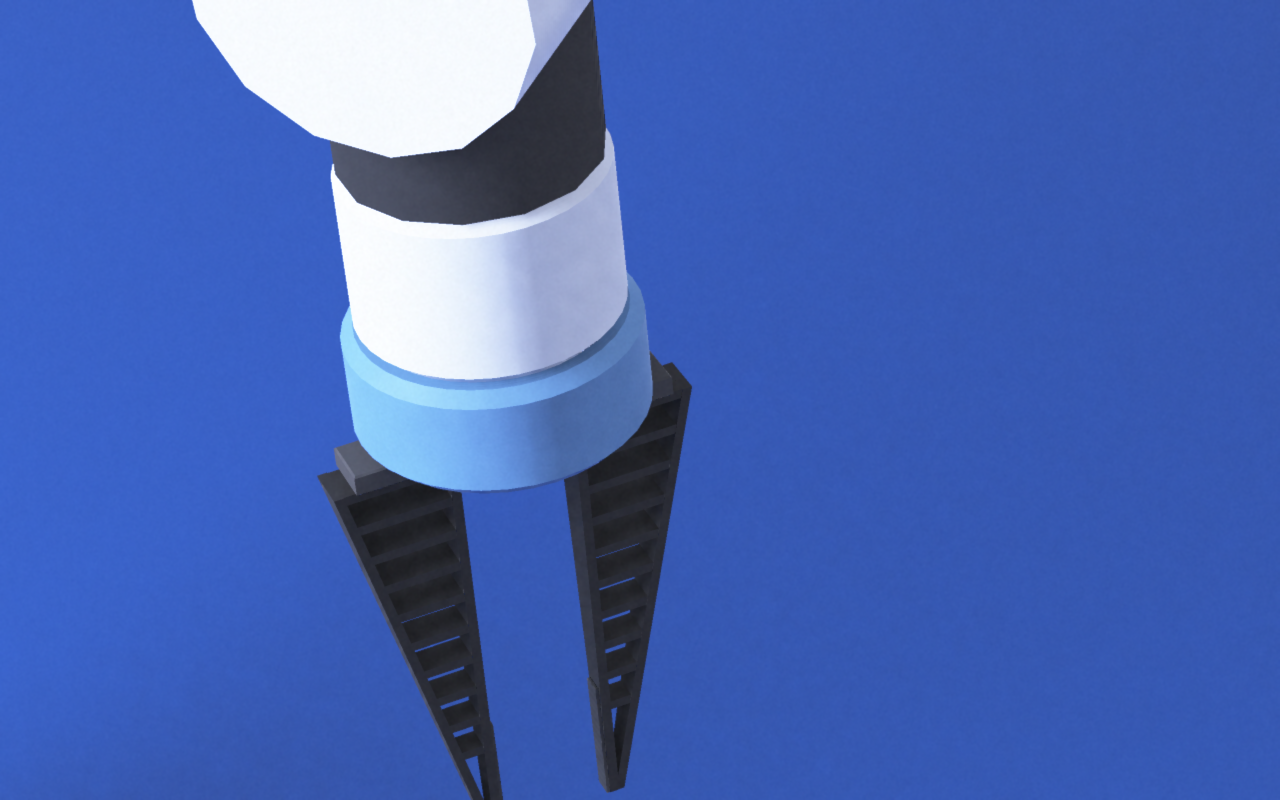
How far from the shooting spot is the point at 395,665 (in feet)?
4.920

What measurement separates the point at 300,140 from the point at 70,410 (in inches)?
8.13

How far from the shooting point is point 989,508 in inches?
62.67

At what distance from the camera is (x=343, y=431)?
159.9 cm

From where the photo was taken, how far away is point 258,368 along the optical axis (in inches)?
63.97

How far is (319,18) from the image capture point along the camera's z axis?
2.853 ft

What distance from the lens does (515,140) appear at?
898 millimetres

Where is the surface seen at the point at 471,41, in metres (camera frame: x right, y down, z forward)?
(-0.037, -0.079, 0.858)

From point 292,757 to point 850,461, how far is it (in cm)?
28.3

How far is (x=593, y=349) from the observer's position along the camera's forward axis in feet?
3.096

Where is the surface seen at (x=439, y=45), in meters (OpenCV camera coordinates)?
(-0.044, -0.078, 0.862)

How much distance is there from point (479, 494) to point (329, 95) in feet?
2.304

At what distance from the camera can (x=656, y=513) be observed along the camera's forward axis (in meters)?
1.014

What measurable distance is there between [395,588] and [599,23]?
0.871 m

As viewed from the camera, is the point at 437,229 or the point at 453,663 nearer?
the point at 437,229

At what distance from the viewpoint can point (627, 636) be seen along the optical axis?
102.9 cm

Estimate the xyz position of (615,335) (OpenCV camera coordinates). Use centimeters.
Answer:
(-0.6, -1.6, 94.8)

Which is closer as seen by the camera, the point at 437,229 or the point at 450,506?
the point at 437,229

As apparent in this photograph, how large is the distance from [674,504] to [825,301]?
150 mm

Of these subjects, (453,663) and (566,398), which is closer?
(566,398)
